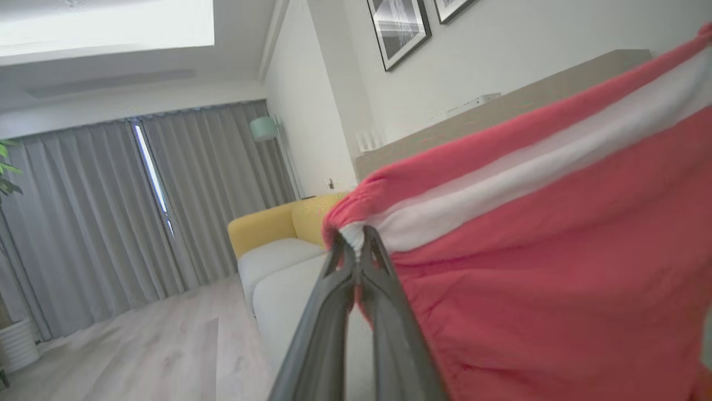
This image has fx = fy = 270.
**Let me know how far beyond the surface at column 141, row 345 the surface at column 224, row 174 sits along the viewing direction.**
About 4.6ft further away.

**Determine the distance from the surface at column 109, row 24 to the surface at column 95, row 72.**
Roughly 2.3ft in a straight line.

**Compare the depth of the surface at column 95, row 72 and the surface at column 200, row 108. Which is farther?**
The surface at column 200, row 108 is more distant.

**Which is closer to the camera if you compare the surface at column 109, row 24 and the surface at column 108, row 136?**
Looks like the surface at column 109, row 24.

**Report the depth value at the surface at column 287, row 162.**
The depth is 11.3ft.

